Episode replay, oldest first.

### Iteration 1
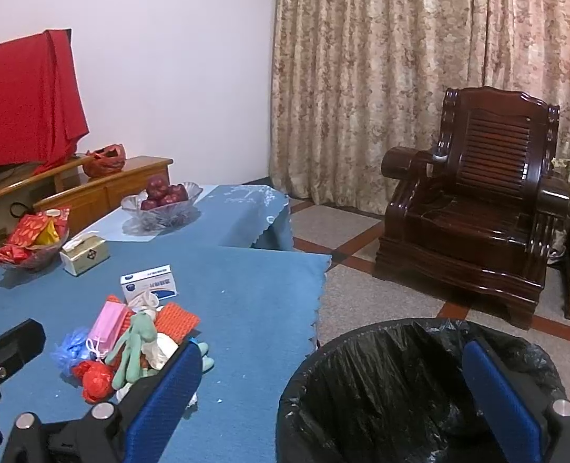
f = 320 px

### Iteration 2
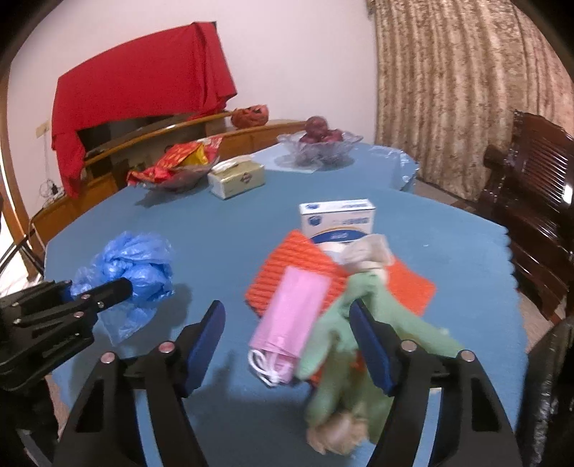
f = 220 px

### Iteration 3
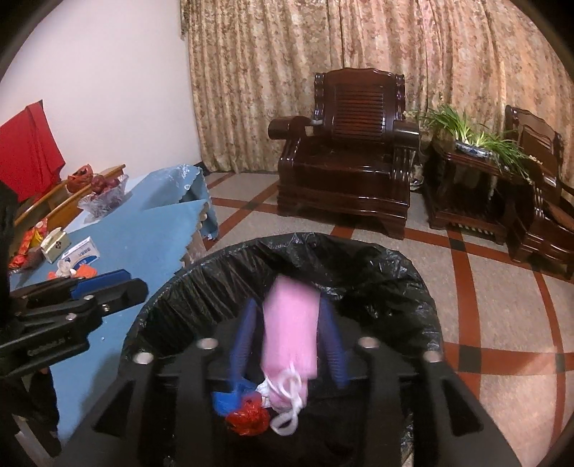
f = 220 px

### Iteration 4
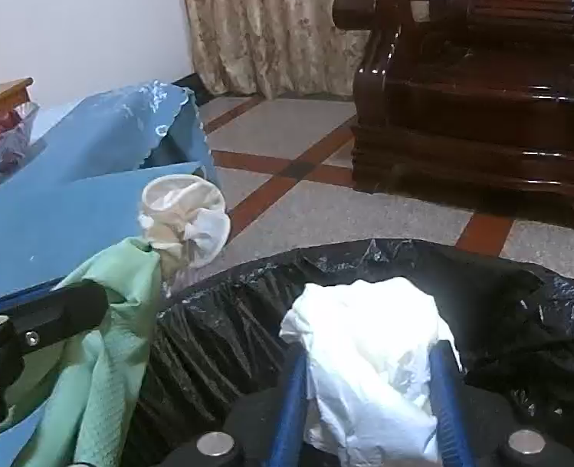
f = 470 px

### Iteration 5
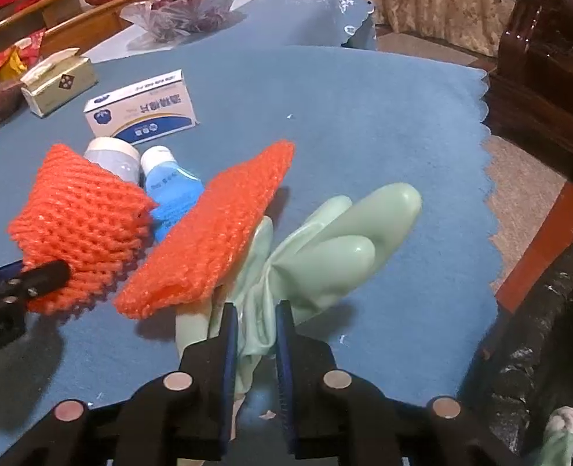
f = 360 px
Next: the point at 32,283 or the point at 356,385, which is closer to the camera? the point at 356,385
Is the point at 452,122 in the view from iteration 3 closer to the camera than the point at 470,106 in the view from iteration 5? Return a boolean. false
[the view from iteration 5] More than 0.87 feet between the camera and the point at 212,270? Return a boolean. false
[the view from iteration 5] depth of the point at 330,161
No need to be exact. about 1 foot
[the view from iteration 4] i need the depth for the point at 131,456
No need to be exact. about 1 foot
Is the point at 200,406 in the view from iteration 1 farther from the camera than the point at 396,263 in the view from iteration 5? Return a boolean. true
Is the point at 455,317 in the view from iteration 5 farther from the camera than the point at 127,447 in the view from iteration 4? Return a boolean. false
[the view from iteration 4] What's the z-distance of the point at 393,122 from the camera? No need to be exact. about 4 feet
